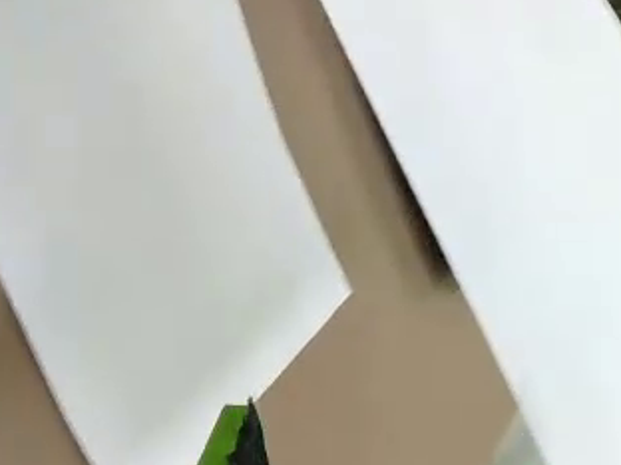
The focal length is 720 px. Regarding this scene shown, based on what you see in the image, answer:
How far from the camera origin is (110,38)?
1.203ft

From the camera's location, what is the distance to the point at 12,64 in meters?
0.323

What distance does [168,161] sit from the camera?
0.392 metres

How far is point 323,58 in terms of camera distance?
1.654 ft

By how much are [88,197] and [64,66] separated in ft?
0.220

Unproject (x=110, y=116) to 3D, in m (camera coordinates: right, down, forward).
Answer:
(-0.106, -0.059, 0.365)

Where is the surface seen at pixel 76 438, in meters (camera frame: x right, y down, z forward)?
(-0.116, 0.100, 0.330)

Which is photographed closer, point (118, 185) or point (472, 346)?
point (118, 185)

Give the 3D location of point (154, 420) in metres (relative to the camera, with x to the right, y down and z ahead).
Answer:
(-0.084, 0.098, 0.366)

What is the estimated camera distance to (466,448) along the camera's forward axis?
0.604 metres

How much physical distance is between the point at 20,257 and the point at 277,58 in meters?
0.224

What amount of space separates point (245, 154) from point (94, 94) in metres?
0.111

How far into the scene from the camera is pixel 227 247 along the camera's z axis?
419mm

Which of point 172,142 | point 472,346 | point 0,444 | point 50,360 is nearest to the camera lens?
point 0,444

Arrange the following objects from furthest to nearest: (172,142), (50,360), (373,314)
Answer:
1. (373,314)
2. (172,142)
3. (50,360)

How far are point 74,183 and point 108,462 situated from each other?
138 millimetres

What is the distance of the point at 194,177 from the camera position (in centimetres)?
40.6

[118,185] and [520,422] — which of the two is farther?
[520,422]

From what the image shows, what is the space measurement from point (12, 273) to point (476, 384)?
439mm

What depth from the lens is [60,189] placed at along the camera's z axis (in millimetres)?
340

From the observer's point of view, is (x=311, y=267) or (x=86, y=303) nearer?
(x=86, y=303)

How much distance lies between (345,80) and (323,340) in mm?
189

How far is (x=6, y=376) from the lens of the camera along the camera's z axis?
1.007 feet
